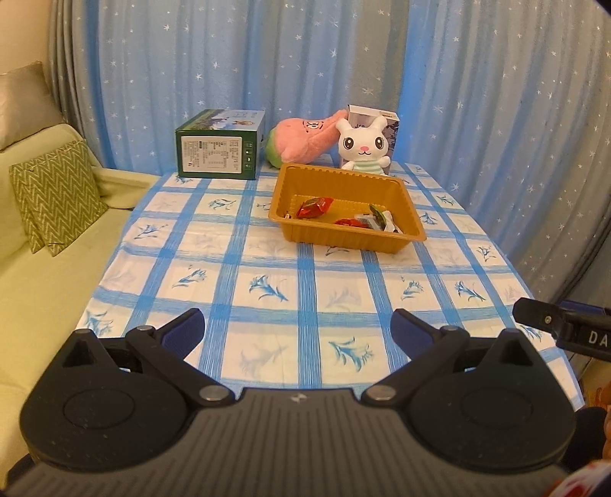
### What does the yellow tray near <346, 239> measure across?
Roughly 27.5 cm.

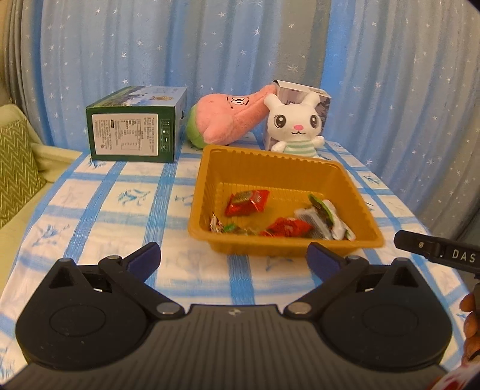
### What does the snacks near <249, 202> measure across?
Roughly 3.8 cm.

